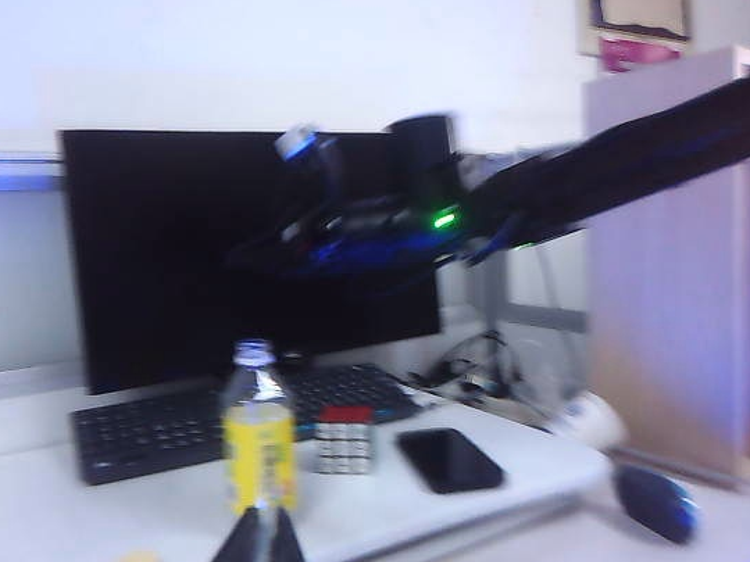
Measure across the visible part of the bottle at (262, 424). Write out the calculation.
Actual size: about 6.2 cm
Endpoints: (223, 428), (293, 422)
Size in the image = sqrt((293 - 223)^2 + (428 - 422)^2) = 70 px
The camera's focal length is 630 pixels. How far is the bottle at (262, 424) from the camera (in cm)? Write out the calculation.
Depth = focal length * actual size / size in the image = 630 * 6.2 / 70 = 55.8 cm
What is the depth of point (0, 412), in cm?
82.3
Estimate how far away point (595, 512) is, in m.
0.70
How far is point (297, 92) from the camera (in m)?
1.09
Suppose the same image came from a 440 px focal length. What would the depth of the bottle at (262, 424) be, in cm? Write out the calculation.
Depth = focal length * actual size / size in the image = 440 * 6.2 / 70 = 39.0 cm
